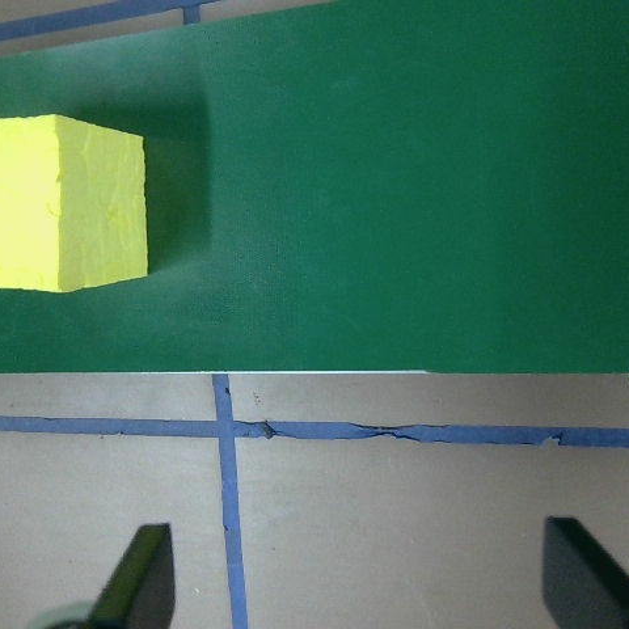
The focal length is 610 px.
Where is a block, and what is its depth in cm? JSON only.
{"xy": [39, 206], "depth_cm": 22.0}
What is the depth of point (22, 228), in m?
0.22
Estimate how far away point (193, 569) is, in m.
0.38
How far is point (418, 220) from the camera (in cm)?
24.4
